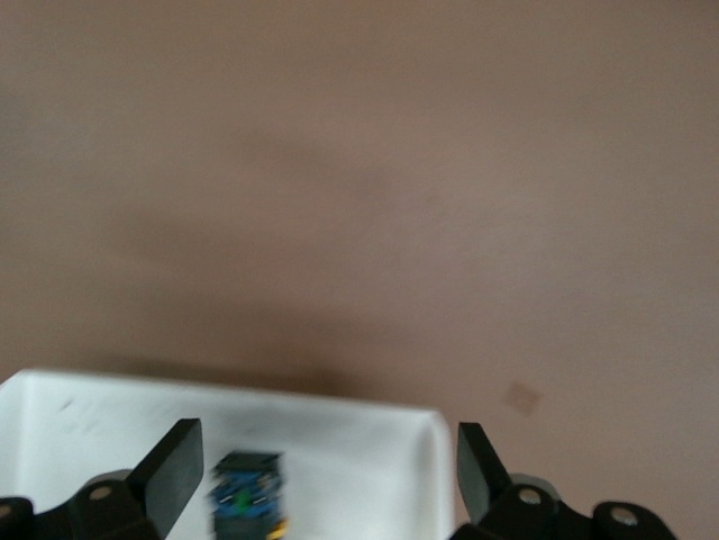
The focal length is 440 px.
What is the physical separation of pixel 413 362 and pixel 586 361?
0.515 feet

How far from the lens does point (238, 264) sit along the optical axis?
0.401 meters

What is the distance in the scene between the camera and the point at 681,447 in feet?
1.285

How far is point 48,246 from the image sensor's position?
0.406 meters

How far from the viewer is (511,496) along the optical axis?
0.105 m

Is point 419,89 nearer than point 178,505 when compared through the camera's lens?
No

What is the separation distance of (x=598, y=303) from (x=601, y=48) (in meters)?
0.228

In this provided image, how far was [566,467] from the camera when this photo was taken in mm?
396

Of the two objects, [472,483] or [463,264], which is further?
[463,264]

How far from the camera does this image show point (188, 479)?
138 millimetres

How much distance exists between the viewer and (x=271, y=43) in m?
0.396

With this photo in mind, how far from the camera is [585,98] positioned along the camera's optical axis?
387mm

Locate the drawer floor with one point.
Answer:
(360, 461)

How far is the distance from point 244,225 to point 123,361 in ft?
0.566

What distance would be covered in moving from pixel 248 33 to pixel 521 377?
40.2 centimetres

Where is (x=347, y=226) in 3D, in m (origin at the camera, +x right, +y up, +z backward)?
(-0.013, 0.041, -0.397)

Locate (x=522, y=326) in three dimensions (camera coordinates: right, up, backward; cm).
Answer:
(14.6, -5.0, -39.4)
